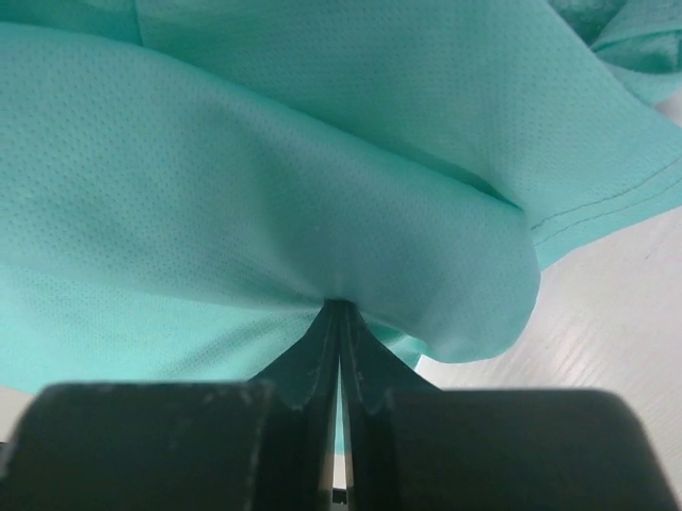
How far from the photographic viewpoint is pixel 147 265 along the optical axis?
0.362 feet

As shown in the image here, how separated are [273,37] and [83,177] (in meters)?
0.055

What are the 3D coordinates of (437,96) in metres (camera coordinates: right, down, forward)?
(0.023, -0.040, 0.100)

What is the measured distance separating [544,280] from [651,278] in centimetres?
3.7

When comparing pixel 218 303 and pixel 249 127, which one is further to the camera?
pixel 218 303

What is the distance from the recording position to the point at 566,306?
16.2 centimetres

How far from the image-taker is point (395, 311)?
0.129m

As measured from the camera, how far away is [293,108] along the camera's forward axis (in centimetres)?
10.5

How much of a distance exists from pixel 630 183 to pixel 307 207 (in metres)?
0.083

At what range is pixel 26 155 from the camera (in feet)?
0.304

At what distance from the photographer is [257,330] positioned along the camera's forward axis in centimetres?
15.2

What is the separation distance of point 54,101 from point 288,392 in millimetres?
80

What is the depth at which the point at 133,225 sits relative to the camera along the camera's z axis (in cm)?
10.5

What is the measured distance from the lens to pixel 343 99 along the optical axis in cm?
10.2

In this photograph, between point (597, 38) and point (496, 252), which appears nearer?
point (597, 38)

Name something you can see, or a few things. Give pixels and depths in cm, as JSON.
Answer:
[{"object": "teal t-shirt", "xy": [320, 160], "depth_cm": 10.3}]

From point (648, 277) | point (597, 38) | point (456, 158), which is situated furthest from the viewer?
point (648, 277)

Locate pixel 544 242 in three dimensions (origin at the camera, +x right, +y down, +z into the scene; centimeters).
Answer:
(6.2, -0.6, 12.6)
